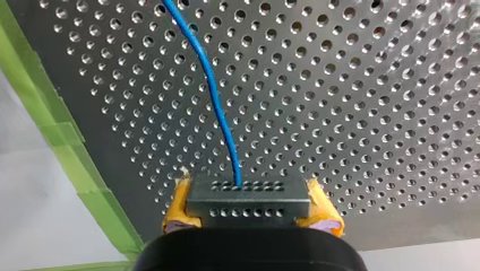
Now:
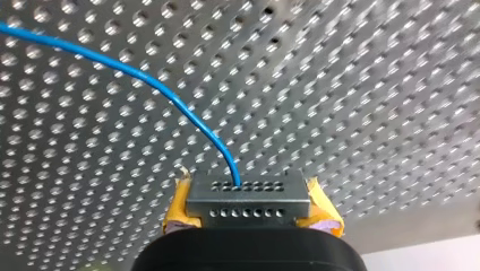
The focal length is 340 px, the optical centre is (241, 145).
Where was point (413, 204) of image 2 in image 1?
out of view
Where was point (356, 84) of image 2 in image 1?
out of view
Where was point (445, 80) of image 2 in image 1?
out of view
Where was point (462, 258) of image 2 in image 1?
out of view
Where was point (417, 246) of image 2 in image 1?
out of view
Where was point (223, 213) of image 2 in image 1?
moved
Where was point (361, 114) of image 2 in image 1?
out of view
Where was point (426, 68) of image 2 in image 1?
out of view
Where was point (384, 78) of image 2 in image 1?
out of view
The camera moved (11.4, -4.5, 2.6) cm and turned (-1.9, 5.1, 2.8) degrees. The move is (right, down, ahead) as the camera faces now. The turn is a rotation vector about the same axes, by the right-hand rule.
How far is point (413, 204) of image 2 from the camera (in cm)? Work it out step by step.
In image 1: out of view, so can't triangulate
Depth by eye ≈ 33.2 cm
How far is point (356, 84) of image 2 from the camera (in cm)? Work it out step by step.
In image 1: out of view, so can't triangulate
Depth by eye ≈ 25.5 cm
